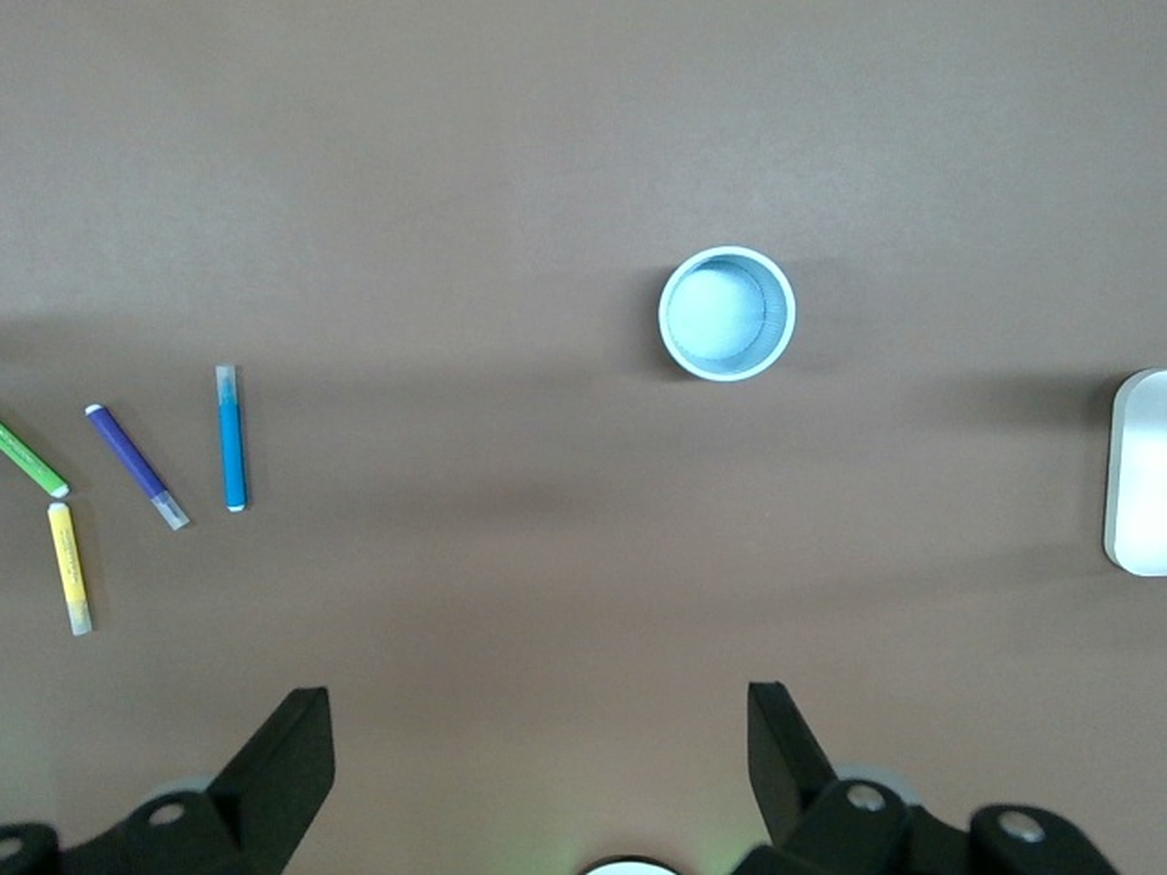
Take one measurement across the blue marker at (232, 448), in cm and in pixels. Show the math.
True span ≈ 13.1 cm
Opposite edges: (225, 365), (238, 512)
Span in pixels = √((238 - 225)² + (512 - 365)²) = 148 px
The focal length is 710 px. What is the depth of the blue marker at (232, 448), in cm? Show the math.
Distance from the camera = focal length × true span / span in pixels = 710 × 13.1 / 148 = 62.8 cm
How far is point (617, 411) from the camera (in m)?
0.590
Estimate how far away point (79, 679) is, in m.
0.699
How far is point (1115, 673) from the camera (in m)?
0.603
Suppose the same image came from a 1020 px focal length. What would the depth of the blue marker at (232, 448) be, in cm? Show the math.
Distance from the camera = focal length × true span / span in pixels = 1020 × 13.1 / 148 = 90.3 cm
